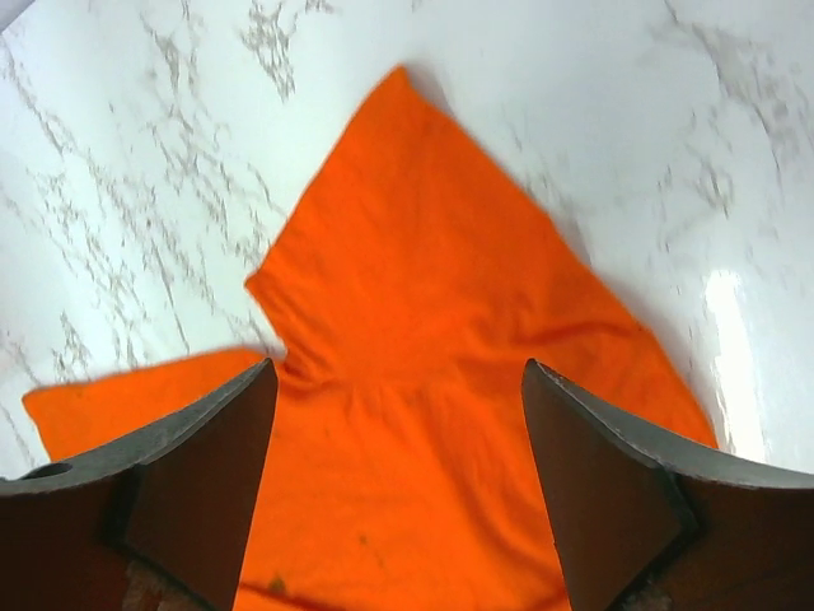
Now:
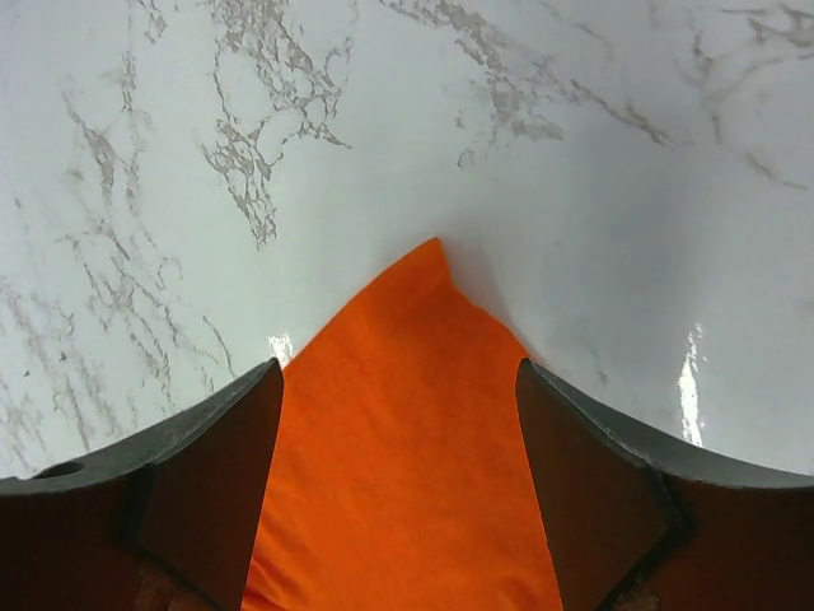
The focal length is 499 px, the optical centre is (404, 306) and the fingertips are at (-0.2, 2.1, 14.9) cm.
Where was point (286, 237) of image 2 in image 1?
[302, 89]
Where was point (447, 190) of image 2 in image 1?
[405, 28]
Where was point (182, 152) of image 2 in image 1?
[226, 40]
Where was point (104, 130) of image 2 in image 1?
[170, 35]
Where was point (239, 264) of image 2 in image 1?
[271, 117]
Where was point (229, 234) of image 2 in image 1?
[262, 97]
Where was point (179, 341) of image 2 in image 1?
[232, 188]
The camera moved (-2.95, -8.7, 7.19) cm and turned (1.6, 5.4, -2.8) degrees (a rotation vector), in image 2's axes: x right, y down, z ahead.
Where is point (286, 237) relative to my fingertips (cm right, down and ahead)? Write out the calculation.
Match in image 1: (302, 89)
Lens distortion: small
Corrected for the turn = (302, 89) rotated by (-1.6, -5.4, 2.8) degrees = (264, 95)
Parallax in y = 95 − 237 = -142 px
Pixels from centre = 95 − 306 = -211 px
Depth = (focal length × move down − pixels from centre × move ahead) / parallax = (499 × (-8.7) − (-211) × 7.19) / (-142) = (-4341.3 − (-1517.09)) / (-142) = -2824.21 / (-142) = 19.9 cm
Right of the camera = (x − centre x) × depth / focal length = (286 − 404) × 19.9 / 499 = -4.7 cm
Down from the camera = (y − centre y) × depth / focal length = (237 − 306) × 19.9 / 499 = -2.8 cm
From the fingertips = (right, down, depth) − fingertips = (-4.7, -2.8, 19.9) − (-0.2, 2.1, 14.9) = (-4.5, -4.9, 5.0) cm
If I closed now, would that point be between the fingertips? no
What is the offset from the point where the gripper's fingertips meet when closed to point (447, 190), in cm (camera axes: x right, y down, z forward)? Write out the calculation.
Match in image 1: (405, 28)
Lens distortion: small
Corrected for the turn = (405, 28) rotated by (-1.6, -5.4, 2.8) degrees = (371, 44)
Parallax in y = 44 − 190 = -146 px
Pixels from centre = 44 − 306 = -262 px
Depth = (focal length × move down − pixels from centre × move ahead) / parallax = (499 × (-8.7) − (-262) × 7.19) / (-146) = (-4341.3 − (-1883.78)) / (-146) = -2457.52 / (-146) = 16.8 cm
Right of the camera = (x − centre x) × depth / focal length = (447 − 404) × 16.8 / 499 = 1.4 cm
Down from the camera = (y − centre y) × depth / focal length = (190 − 306) × 16.8 / 499 = -3.9 cm
From the fingertips = (right, down, depth) − fingertips = (1.4, -3.9, 16.8) − (-0.2, 2.1, 14.9) = (1.6, -6.0, 1.9) cm
If I closed now, would that point be between the fingertips? no
